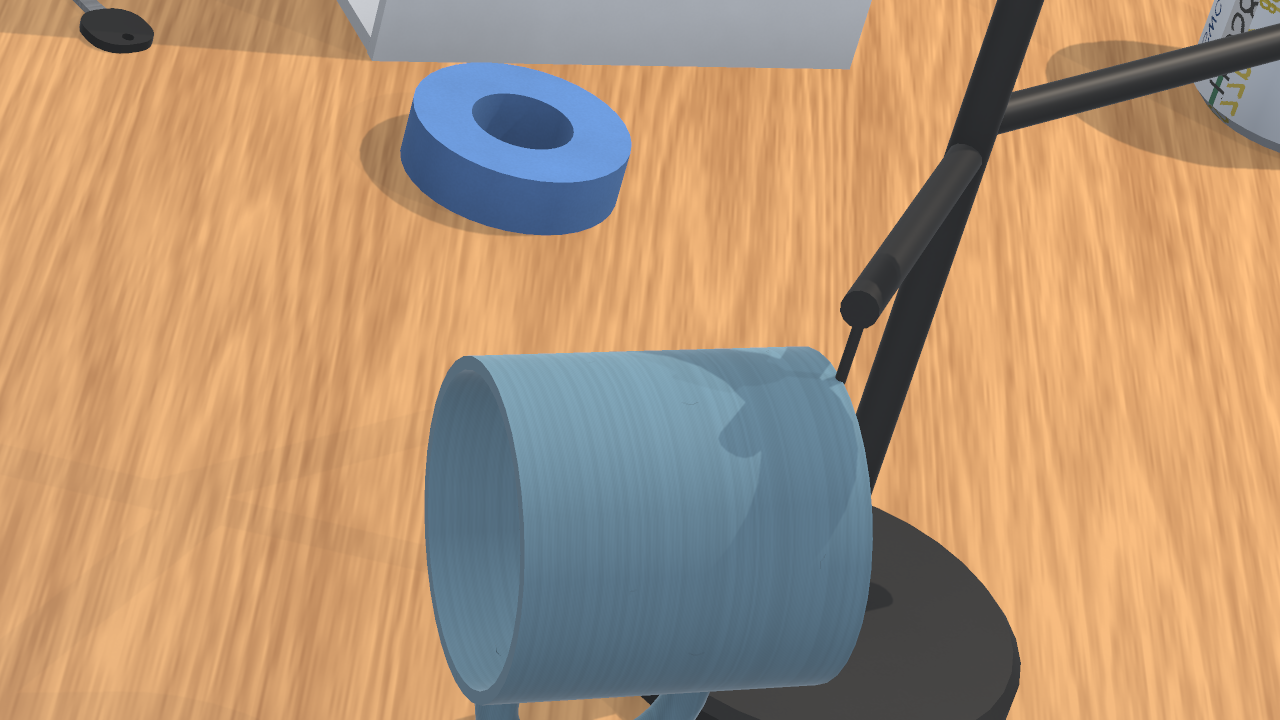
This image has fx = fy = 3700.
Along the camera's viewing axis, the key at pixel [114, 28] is 45 in out.
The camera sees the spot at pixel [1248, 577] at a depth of 42 in.
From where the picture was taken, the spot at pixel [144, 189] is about 43 in away.
